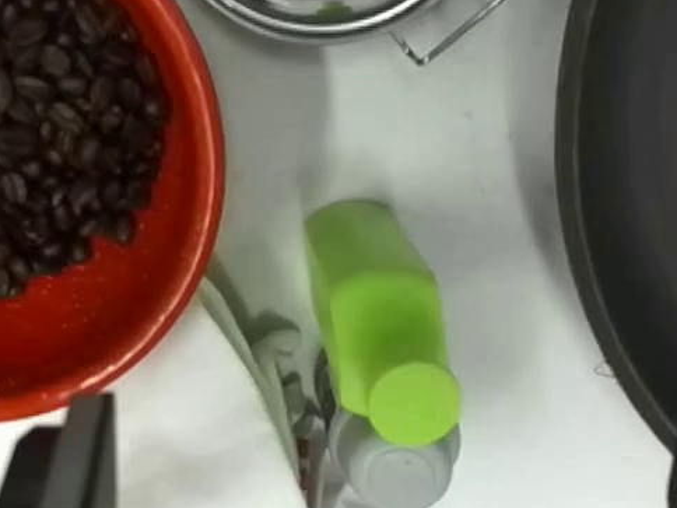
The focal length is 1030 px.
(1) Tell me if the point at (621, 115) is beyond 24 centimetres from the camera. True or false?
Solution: True
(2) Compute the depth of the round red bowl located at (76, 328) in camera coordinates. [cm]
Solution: 32.6 centimetres
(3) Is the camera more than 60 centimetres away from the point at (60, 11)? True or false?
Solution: False
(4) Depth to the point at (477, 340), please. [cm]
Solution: 36.8 centimetres
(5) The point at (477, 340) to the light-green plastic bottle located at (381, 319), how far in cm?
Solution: 11.9 centimetres
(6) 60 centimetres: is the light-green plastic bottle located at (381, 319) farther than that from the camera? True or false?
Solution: False
